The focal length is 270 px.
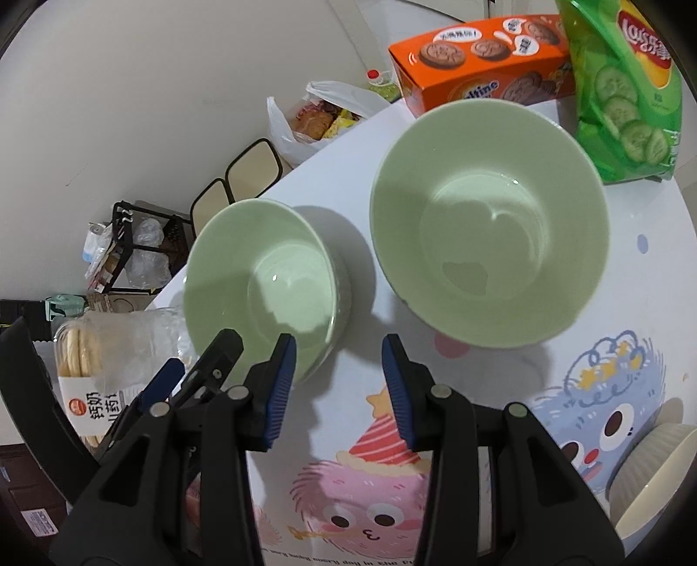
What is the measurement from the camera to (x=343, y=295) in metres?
0.15

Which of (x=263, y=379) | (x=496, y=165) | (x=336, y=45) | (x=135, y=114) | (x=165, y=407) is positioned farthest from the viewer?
(x=336, y=45)

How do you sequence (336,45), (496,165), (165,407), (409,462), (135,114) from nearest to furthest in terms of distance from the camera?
(165,407)
(496,165)
(409,462)
(135,114)
(336,45)

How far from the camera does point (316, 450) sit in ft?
0.61

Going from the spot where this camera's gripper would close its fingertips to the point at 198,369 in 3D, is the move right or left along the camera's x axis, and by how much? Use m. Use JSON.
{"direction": "left", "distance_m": 0.069}

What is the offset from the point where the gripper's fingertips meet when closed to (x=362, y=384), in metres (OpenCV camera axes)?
(0.017, 0.040, 0.045)

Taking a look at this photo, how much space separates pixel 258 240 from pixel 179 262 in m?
0.83

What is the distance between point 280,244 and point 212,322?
3.10 inches

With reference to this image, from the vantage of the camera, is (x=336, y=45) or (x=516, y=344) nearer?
(x=516, y=344)

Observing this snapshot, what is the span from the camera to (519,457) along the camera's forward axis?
0.04m

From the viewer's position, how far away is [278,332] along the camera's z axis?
0.20 metres

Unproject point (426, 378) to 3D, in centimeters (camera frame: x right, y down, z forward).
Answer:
(3.1, 3.7, 8.5)

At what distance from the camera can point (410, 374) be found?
8.7 cm

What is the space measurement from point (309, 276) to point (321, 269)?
0.41 inches

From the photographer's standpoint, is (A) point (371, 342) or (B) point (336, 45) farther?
(B) point (336, 45)

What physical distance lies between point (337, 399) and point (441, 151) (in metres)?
0.17

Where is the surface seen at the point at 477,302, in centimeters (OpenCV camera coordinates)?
(8.6, 1.7, 14.7)

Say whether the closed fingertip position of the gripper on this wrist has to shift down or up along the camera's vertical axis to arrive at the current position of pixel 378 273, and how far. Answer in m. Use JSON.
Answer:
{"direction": "up", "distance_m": 0.037}

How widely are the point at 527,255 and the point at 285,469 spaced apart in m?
0.26

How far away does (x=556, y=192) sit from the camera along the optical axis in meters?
0.10

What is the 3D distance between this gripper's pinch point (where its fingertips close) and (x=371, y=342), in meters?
0.05

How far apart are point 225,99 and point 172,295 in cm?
63.3

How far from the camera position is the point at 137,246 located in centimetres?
66.3

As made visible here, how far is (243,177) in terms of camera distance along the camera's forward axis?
2.730 feet

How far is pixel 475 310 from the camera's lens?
5.31 inches

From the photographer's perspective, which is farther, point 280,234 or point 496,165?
point 280,234

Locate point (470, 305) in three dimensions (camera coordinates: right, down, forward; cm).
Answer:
(7.8, 1.9, 14.2)
